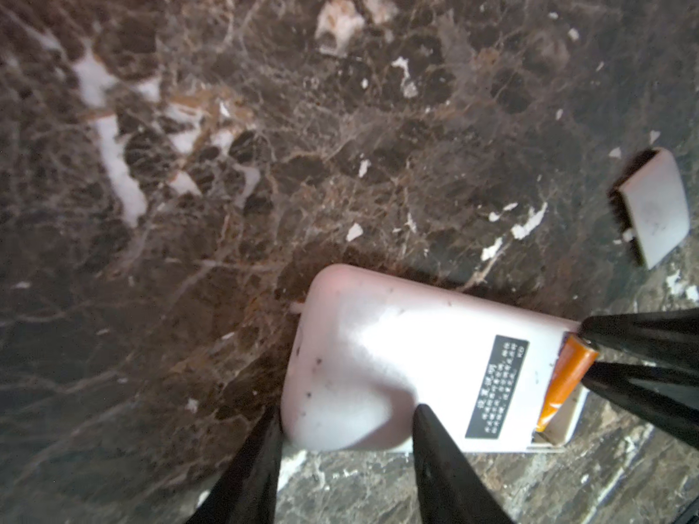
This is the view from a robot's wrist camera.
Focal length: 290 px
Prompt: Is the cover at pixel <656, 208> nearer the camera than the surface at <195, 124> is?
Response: no

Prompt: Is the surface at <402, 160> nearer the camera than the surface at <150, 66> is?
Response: no

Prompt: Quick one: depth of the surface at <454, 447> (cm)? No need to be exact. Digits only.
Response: 7

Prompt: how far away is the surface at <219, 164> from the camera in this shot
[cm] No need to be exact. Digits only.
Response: 8

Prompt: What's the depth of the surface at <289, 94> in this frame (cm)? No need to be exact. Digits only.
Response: 9

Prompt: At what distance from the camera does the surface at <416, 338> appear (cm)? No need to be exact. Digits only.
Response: 9

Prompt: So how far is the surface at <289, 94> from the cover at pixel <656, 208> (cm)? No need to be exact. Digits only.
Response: 18

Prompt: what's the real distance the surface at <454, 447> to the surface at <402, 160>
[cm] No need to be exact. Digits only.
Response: 8

